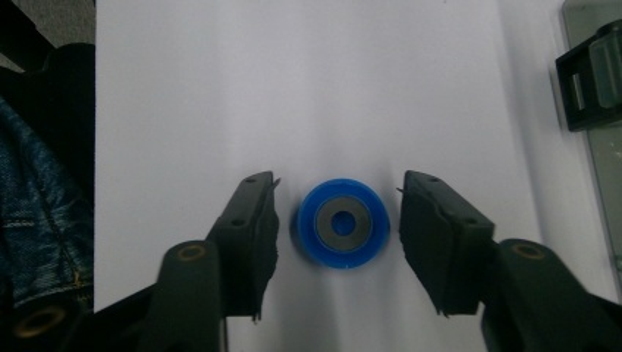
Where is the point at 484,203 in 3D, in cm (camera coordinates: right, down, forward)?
(6.2, 1.0, 11.2)

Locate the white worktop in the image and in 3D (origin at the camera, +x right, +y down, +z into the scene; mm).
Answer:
[308, 88], at (-1, -32, 117)

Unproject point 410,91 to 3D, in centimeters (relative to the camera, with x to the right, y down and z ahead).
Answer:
(3.6, -3.1, 11.7)

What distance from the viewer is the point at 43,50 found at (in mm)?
355

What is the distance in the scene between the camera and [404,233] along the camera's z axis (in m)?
0.105

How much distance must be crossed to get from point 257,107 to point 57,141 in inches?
6.98

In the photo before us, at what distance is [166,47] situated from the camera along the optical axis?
11.8 centimetres

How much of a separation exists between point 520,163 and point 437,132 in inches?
1.23

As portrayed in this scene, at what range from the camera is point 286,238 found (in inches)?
4.35

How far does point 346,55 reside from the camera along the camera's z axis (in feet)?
0.388

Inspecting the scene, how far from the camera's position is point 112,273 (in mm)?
109

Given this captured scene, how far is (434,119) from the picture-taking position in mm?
115

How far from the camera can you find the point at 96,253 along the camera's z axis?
4.31 inches

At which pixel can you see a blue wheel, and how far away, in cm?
(341, 223), 10.5 cm

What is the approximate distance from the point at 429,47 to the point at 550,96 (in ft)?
0.158

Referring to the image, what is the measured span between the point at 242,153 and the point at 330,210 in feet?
0.123

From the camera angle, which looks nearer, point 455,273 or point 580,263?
point 455,273

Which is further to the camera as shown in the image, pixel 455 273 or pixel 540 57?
pixel 540 57

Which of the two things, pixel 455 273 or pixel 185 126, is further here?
pixel 185 126
